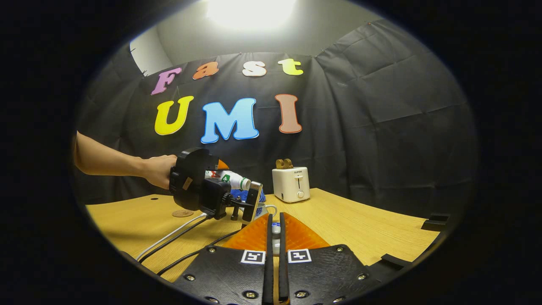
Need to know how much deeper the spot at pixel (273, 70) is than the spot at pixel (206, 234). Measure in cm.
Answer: The spot at pixel (273, 70) sits 64.1 centimeters further back.
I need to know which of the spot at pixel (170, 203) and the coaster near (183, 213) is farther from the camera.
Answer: the spot at pixel (170, 203)
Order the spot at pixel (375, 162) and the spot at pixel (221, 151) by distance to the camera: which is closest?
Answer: The spot at pixel (375, 162), by the look of it.
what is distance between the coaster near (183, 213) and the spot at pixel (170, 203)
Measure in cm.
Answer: roughly 23.8 centimeters
